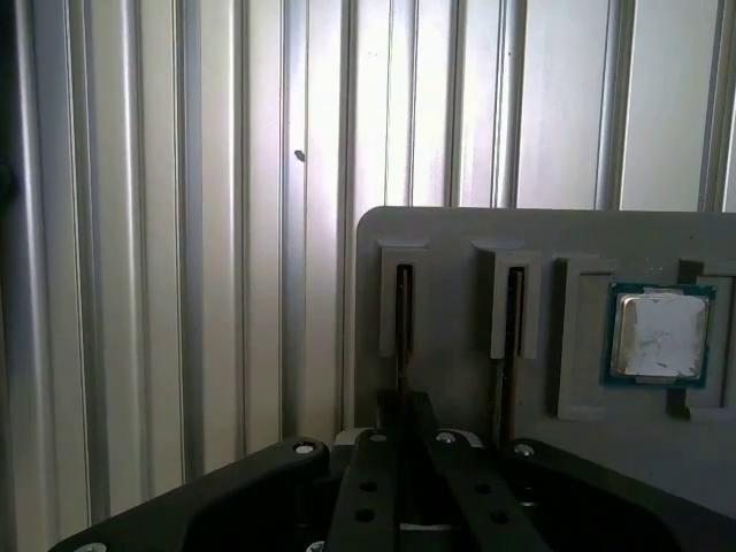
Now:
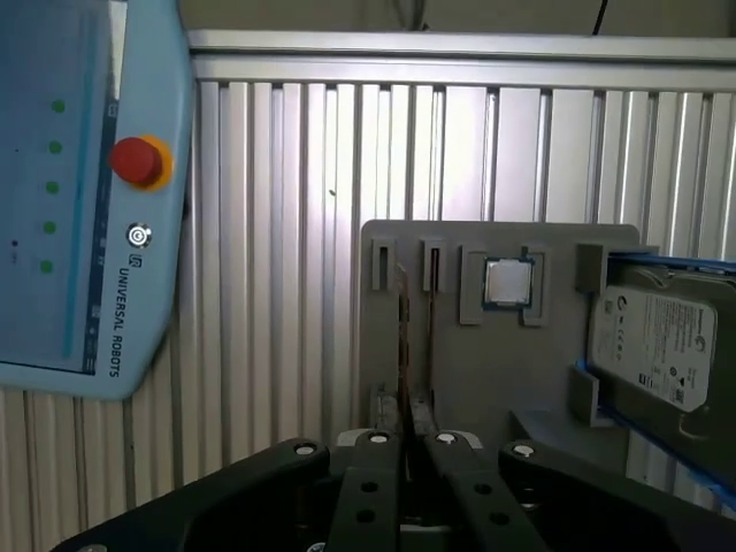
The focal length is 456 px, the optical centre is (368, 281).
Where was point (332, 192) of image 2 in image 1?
[301, 155]
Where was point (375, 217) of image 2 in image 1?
[385, 203]
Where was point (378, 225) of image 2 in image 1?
[392, 219]
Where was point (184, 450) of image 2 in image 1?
out of view
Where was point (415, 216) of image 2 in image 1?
[465, 200]
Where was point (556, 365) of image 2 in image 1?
out of view
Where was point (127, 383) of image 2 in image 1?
out of view
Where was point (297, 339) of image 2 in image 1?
[235, 438]
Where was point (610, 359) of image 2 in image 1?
out of view
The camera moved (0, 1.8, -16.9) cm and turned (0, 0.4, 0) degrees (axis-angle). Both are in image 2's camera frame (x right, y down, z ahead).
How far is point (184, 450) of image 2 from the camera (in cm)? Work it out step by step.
Match in image 1: out of view, so can't triangulate
Estimated depth ≈ 36.1 cm
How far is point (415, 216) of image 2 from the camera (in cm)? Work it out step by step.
Match in image 1: (465, 200)
Lens distortion: small
Corrected for the turn = (465, 200) rotated by (0, -0.4, 0) degrees = (462, 200)
Parallax in x = 462 − 415 = 47 px
Pixels from centre = 462 − 368 = 94 px
Depth = (focal length × move right − pixels from centre × move ahead) / parallax = (456 × 0 − 94 × (-16.9)) / 47 = (0 − (-1588.6)) / 47 = 1588.6 / 47 = 33.8 cm
